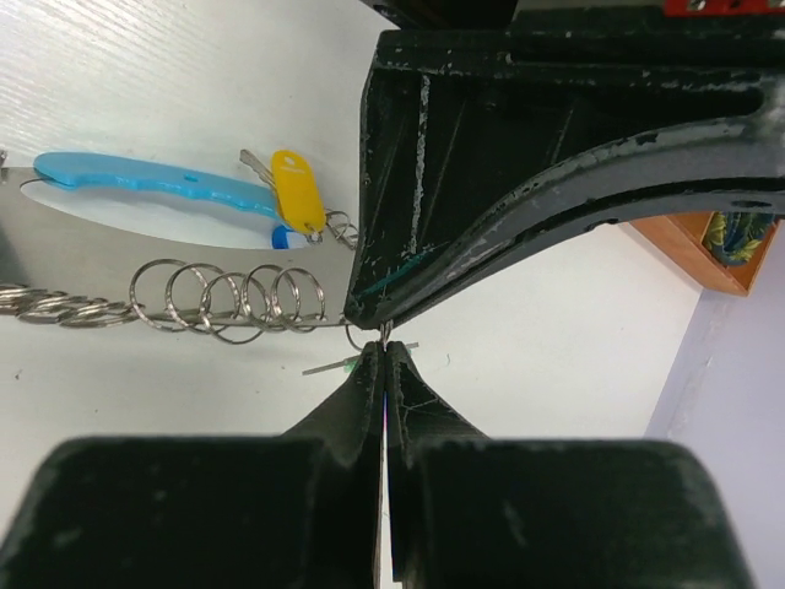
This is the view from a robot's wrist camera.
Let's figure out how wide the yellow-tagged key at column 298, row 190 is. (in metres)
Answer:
about 0.025 m
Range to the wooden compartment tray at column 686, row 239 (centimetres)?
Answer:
about 44.6 cm
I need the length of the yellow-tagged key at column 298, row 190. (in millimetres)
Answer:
about 47 mm
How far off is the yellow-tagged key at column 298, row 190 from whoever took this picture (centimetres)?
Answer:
about 26.0 cm
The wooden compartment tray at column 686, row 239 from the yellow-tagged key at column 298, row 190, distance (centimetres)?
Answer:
about 37.7 cm
